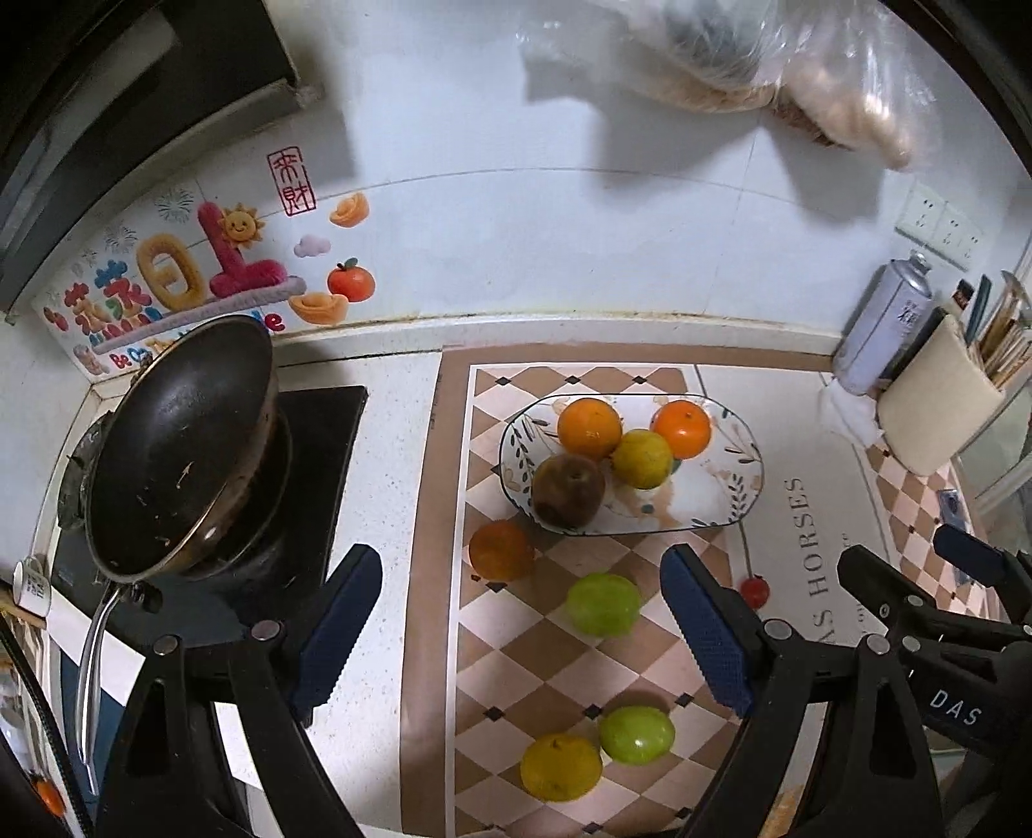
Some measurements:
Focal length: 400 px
[request] where is the pan at (188,438) relative to the plate at (711,490) in camera left/right, up/down, forward/back terms? Measure in millimetres. Roughly is fine. Count right and down and forward as positive.
[reply] -608, -54, -11
[request] So the gripper opens to 100 mm. Is the dark brown fruit at (567,487) too wide for it?
[reply] no
[request] The pan at (188,438) is where the dark brown fruit at (567,487) has to end up. Which way does it move, left or right?
[reply] left
